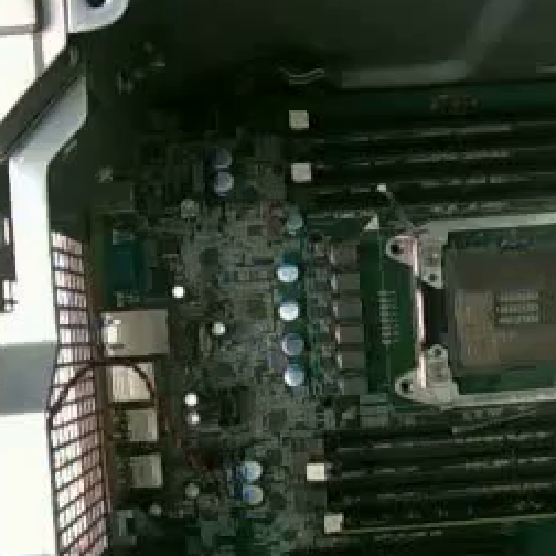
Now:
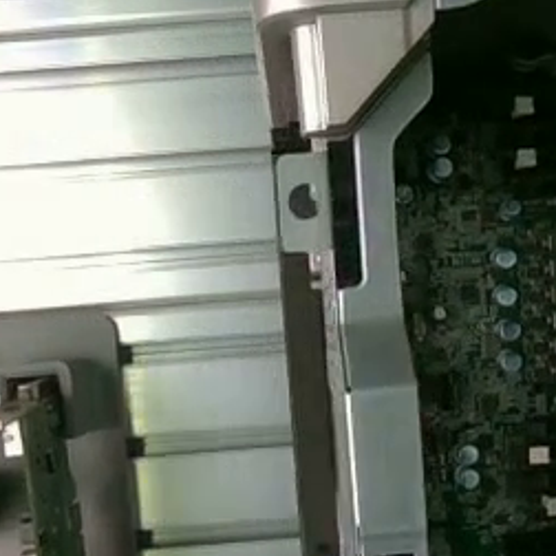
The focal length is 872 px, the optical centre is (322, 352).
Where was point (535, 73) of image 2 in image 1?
[315, 86]
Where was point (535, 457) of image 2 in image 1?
[312, 474]
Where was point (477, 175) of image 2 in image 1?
[263, 188]
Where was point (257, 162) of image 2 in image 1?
hidden
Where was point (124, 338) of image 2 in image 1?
out of view
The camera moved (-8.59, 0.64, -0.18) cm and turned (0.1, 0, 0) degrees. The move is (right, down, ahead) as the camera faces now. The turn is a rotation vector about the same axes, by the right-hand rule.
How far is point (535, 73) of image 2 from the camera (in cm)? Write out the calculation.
In image 1: (315, 86)
Lens distortion: small
Corrected for the turn = (315, 86) rotated by (-0.1, 0, 0) degrees = (315, 88)
Disparity in x = 315 - 535 = -220 px
Pixels from centre = 315 - 322 = -7 px
Depth = (focal length * move right - pixels from centre * move ahead) / disparity = (872 * (-8.59) - (-7) * (-0.18)) / (-220) = (-7490.48 - 1.26) / (-220) = -7491.74 / (-220) = 34.1 cm
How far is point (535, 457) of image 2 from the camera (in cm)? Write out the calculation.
In image 1: (312, 474)
Lens distortion: small
Corrected for the turn = (312, 474) rotated by (-0.1, 0, 0) degrees = (312, 476)
Disparity in x = 312 - 535 = -223 px
Pixels from centre = 312 - 322 = -10 px
Depth = (focal length * move right - pixels from centre * move ahead) / disparity = (872 * (-8.59) - (-10) * (-0.18)) / (-223) = (-7490.48 - 1.8) / (-223) = -7492.28 / (-223) = 33.6 cm
